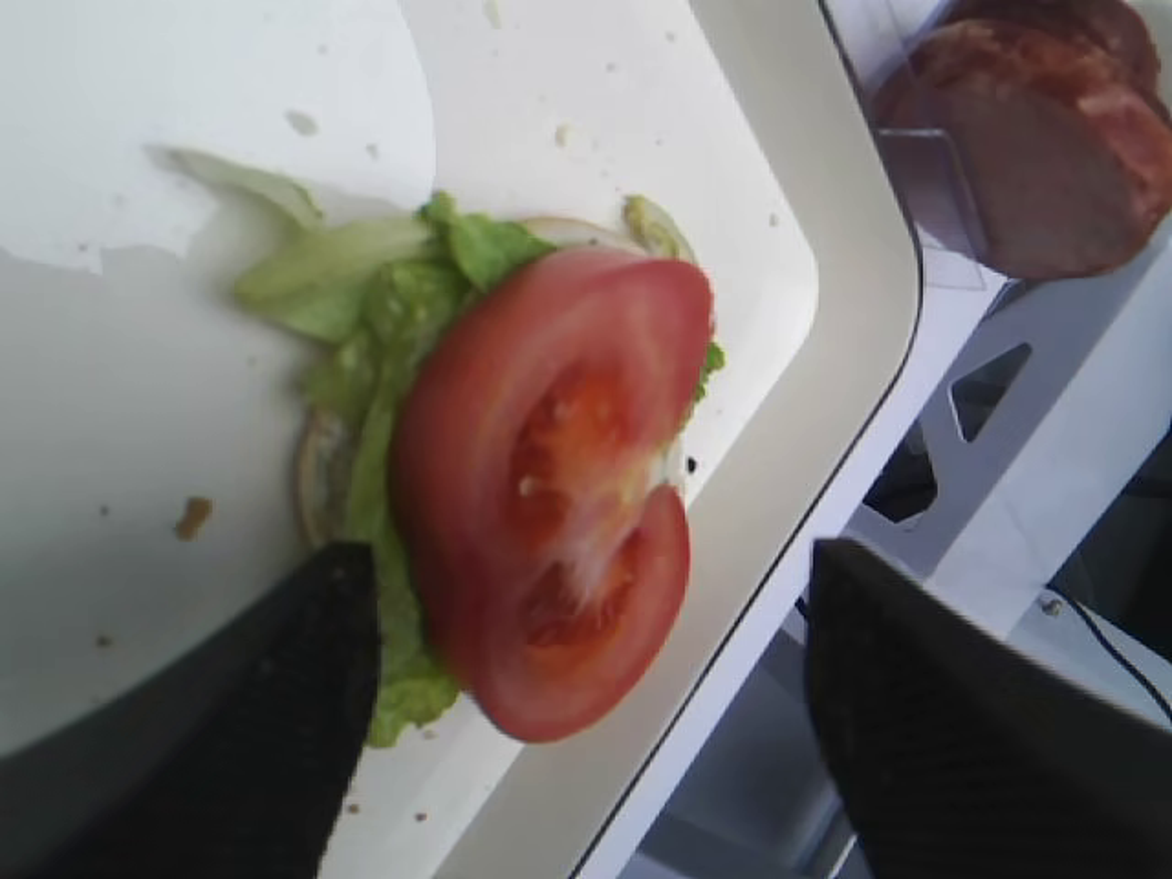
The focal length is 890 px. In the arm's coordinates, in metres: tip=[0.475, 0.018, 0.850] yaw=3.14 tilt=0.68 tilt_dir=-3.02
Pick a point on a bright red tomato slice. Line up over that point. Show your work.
Bright red tomato slice: at (539, 416)
Spot straight below the gripper: (495, 542)
Offset right in the picture ≈ 0.008 m
Offset up in the picture ≈ 0.019 m
Picture right, in the arm's axes = (cos(yaw), sin(yaw)) = (cos(3.14), sin(3.14)) = (-1.000, 0.002)
Picture up, in the arm's axes = (-sin(yaw), cos(yaw)) = (-0.002, -1.000)
Move = offset right × picture right + offset up × picture up = 0.008 × (-1.000, 0.002) + 0.019 × (-0.002, -1.000) = (-0.008, -0.019) m
Goal = tip + move = (0.475, 0.018) + (-0.008, -0.019) = (0.467, -0.001) m
Length of the move = √((-0.008)² + (-0.019)²) = 0.021 m
Already lined up (within 0.02 m)? 0.021 ≥ 0.02, so no
